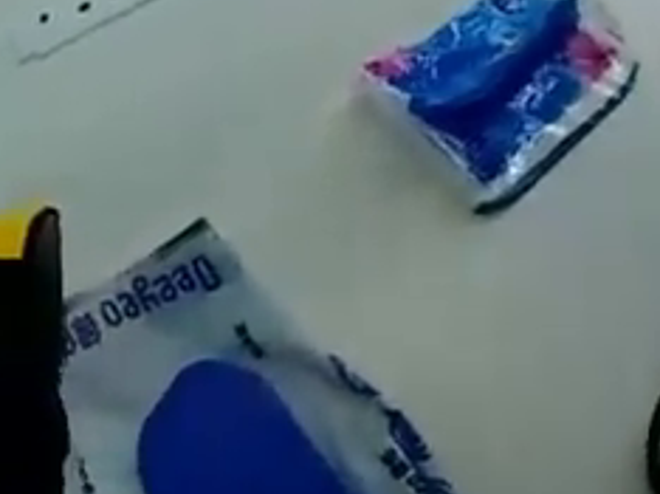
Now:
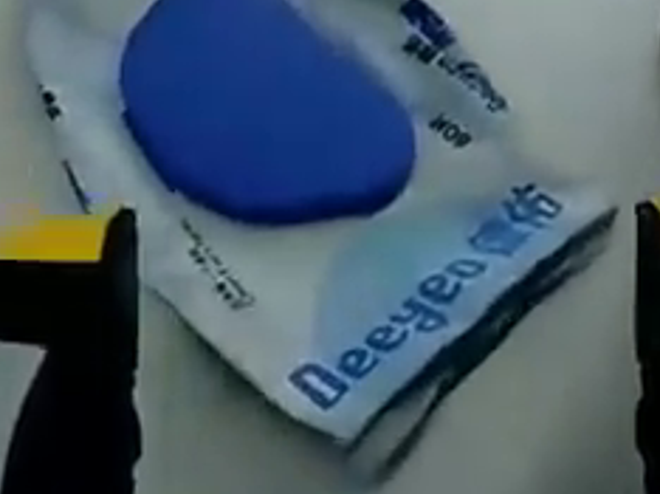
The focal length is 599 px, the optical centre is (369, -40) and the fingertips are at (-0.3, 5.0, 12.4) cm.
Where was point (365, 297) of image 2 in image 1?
out of view
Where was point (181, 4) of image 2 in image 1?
[187, 399]
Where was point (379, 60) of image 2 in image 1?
[356, 466]
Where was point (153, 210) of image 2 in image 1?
out of view
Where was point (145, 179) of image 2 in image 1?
out of view
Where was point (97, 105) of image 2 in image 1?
[122, 484]
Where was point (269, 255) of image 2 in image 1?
out of view
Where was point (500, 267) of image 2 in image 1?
out of view
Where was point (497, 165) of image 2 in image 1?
out of view
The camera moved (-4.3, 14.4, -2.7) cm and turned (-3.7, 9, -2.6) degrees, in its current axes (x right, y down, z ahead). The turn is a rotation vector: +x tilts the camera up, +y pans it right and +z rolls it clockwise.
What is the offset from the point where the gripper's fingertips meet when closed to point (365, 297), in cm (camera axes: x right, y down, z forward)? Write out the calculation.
Match in image 1: out of view, so can't triangulate
Depth by eye ~ 13.4 cm
Right of the camera ~ -0.1 cm
Down from the camera ~ 8.5 cm
Offset = (right, down, depth) - fingertips = (-0.1, 8.5, 13.4) - (-0.3, 5.0, 12.4) = (0.2, 3.5, 1.0) cm
Between the fingers? no
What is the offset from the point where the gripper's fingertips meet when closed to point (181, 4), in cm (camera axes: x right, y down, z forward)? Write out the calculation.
Match in image 1: (187, 399)
Lens distortion: too large to triangulate
Depth by eye ~ 20.8 cm
Right of the camera ~ -6.7 cm
Down from the camera ~ 1.6 cm
Offset = (right, down, depth) - fingertips = (-6.7, 1.6, 20.8) - (-0.3, 5.0, 12.4) = (-6.4, -3.4, 8.4) cm
Between the fingers? no
